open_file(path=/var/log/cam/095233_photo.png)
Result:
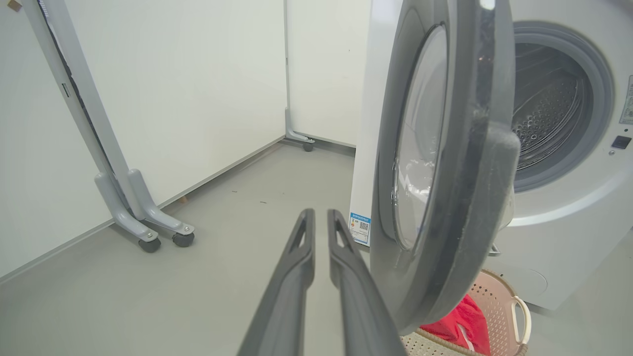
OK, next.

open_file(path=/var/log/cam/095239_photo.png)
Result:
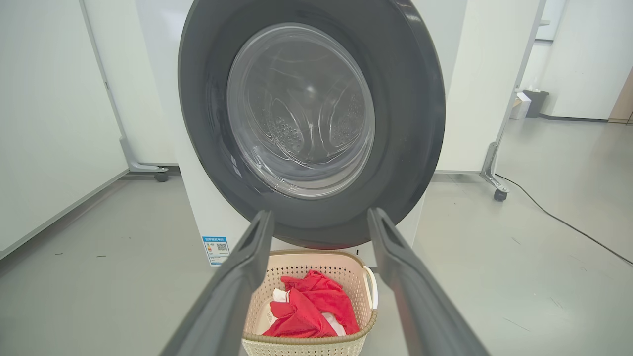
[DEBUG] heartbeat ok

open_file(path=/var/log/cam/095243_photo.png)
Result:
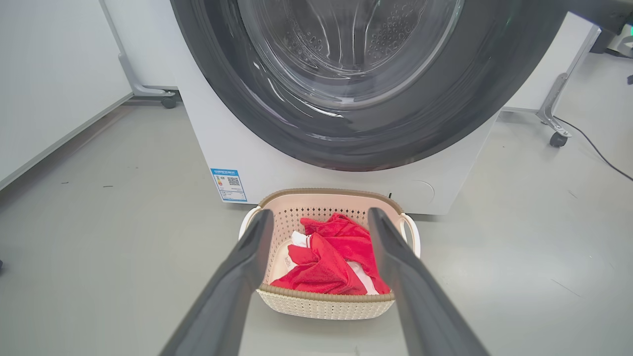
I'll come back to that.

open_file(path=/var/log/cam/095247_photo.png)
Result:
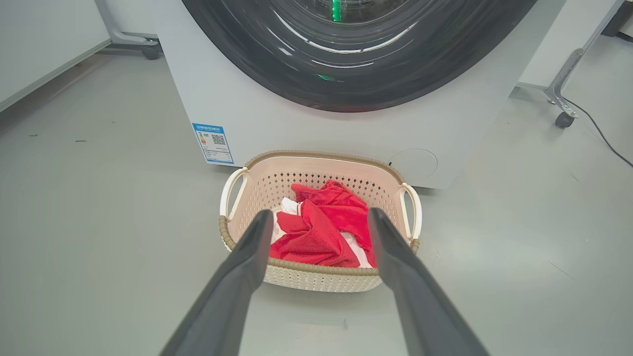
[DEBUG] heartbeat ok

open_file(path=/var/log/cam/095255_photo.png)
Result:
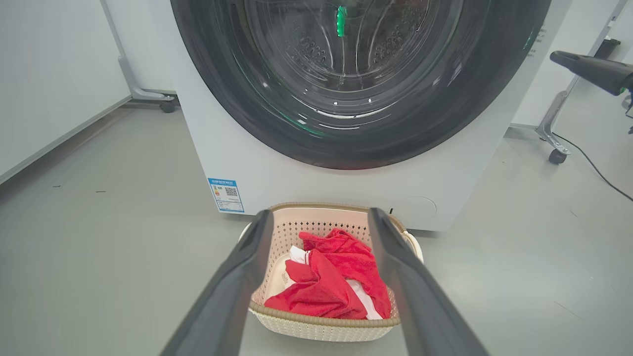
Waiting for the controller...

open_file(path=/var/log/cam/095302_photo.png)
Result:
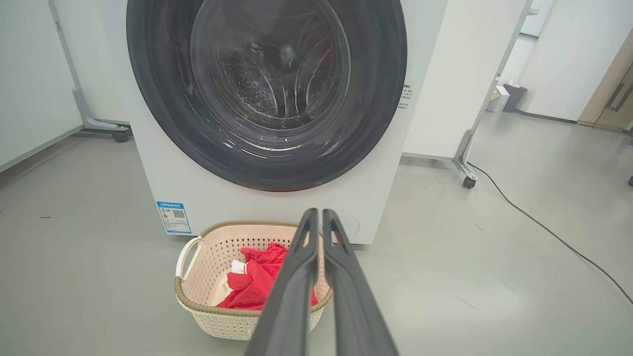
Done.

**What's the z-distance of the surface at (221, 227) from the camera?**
About 52.2 cm from the camera.

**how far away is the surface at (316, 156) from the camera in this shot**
Estimated at 45.5 cm.

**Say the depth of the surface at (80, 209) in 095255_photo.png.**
Maybe 53.6 cm.

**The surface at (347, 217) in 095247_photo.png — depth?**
Depth: 41.5 cm.

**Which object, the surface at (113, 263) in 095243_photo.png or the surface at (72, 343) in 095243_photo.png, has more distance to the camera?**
I think the surface at (113, 263) in 095243_photo.png.

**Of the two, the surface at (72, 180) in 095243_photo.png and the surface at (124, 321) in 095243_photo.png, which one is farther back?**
The surface at (72, 180) in 095243_photo.png sits farther back.

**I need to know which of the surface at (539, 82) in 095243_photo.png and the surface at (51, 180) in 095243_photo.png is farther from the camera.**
My answer is the surface at (539, 82) in 095243_photo.png.

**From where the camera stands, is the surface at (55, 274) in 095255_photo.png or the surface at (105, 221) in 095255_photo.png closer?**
The surface at (55, 274) in 095255_photo.png is in front.

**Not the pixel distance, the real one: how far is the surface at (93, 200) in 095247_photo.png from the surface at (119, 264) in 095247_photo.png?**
Straight line: 15.8 cm.

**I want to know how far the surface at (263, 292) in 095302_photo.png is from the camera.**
Its depth is about 42.7 cm.

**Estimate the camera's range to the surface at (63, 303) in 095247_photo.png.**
It's 33.7 cm away.

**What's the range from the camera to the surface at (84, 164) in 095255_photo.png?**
It's 64.0 cm away.

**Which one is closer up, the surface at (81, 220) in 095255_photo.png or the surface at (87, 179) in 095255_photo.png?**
The surface at (81, 220) in 095255_photo.png, I think.

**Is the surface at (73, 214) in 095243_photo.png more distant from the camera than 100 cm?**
No.

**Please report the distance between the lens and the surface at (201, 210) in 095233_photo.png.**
Close to 85.8 cm.

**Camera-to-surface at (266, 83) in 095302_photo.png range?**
45.1 cm or so.

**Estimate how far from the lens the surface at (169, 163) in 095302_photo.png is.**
I'd say 50.1 cm.

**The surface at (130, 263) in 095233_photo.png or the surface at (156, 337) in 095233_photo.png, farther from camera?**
It's the surface at (130, 263) in 095233_photo.png.

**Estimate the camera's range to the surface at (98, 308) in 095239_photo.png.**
About 52.3 cm from the camera.

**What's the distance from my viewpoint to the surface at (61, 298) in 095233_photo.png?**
53.3 cm from the camera.

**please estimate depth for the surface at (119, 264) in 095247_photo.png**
Roughly 38.9 cm.

